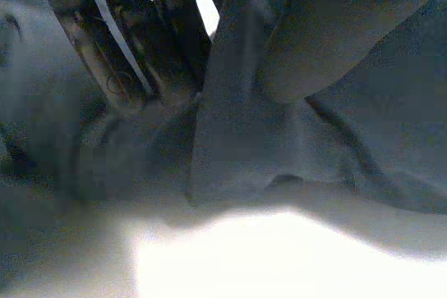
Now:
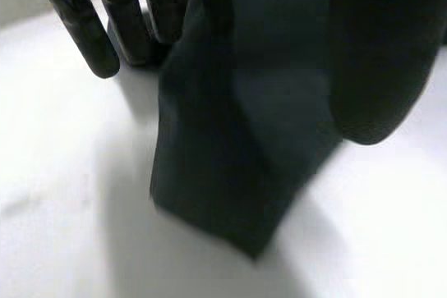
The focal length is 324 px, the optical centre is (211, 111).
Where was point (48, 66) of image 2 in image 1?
out of view
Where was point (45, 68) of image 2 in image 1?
out of view
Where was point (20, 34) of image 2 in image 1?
out of view
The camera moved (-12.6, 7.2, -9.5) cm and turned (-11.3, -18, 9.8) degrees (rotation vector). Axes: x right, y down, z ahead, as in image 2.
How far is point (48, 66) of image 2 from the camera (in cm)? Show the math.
Match in image 1: out of view, so can't triangulate
Depth ≈ 41.3 cm
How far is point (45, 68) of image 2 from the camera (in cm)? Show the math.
Match in image 1: out of view, so can't triangulate
Depth ≈ 41.0 cm
